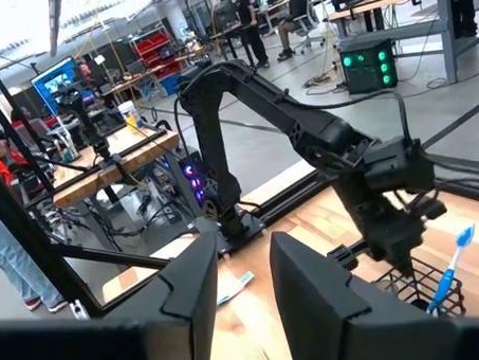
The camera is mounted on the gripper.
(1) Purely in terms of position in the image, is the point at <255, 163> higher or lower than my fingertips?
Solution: higher
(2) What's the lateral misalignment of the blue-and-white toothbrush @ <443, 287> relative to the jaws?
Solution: right by 10.1 in
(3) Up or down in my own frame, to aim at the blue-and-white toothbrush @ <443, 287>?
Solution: down
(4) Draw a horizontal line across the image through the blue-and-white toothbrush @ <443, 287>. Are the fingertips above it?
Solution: yes
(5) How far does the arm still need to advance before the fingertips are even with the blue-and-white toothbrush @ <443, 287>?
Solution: 9.3 in
